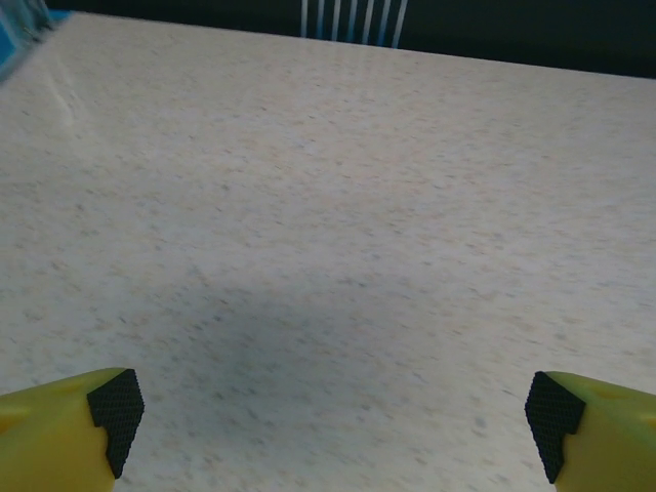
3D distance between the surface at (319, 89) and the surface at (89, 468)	37.9 cm
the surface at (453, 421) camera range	21.9 cm
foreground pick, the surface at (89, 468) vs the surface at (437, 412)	the surface at (89, 468)
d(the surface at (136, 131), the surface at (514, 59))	44.5 cm
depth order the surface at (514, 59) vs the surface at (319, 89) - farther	the surface at (514, 59)
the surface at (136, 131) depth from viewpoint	33.7 cm
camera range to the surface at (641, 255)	30.4 cm
